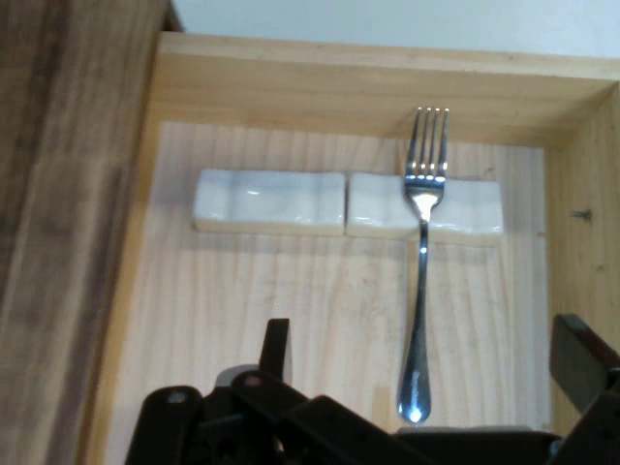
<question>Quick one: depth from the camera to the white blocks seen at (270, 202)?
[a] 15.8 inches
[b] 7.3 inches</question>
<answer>[a] 15.8 inches</answer>
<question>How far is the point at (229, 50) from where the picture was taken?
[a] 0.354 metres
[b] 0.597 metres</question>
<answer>[a] 0.354 metres</answer>
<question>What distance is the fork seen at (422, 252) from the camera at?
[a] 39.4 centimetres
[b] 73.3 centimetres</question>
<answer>[a] 39.4 centimetres</answer>
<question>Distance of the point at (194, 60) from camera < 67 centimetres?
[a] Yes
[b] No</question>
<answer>[a] Yes</answer>
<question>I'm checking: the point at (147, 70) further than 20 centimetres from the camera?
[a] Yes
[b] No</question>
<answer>[a] Yes</answer>
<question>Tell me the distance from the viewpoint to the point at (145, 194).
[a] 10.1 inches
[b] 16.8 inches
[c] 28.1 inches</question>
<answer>[b] 16.8 inches</answer>
